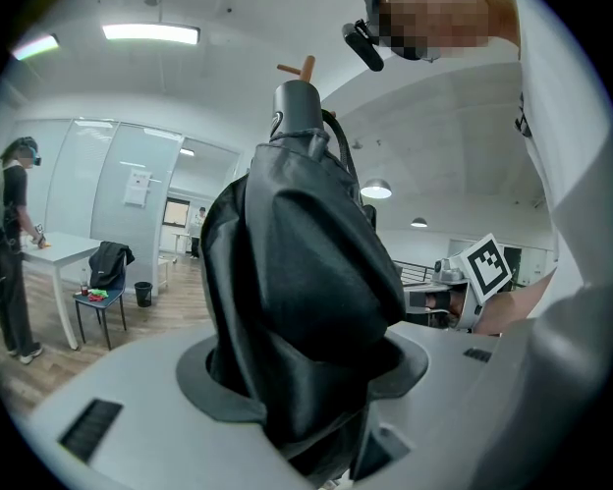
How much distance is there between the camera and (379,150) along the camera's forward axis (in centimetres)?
267.6

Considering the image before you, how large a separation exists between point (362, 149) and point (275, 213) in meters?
3.595

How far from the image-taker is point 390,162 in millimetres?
2922

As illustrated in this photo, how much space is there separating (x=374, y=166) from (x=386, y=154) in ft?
1.562

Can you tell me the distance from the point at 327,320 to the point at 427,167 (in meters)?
4.278

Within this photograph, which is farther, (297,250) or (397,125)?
(397,125)

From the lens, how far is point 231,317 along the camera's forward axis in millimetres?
56

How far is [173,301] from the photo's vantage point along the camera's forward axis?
6.006 feet

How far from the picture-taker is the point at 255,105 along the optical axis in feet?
6.205

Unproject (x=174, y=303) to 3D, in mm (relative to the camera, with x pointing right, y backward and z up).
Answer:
(-2071, -1794, -951)

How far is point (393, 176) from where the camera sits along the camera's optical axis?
10.942 ft

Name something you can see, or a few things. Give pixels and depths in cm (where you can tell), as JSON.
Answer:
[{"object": "folded black umbrella", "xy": [303, 277], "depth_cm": 6.2}, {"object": "white table", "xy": [64, 249]}]

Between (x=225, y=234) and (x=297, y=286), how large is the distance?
4.0 centimetres

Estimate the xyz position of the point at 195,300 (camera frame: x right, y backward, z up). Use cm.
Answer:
(-183.9, -206.8, -95.4)

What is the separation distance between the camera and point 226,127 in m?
1.939

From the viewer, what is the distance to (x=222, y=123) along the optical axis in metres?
1.877

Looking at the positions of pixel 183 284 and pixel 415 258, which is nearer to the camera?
pixel 183 284

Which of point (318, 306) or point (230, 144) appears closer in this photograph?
point (318, 306)
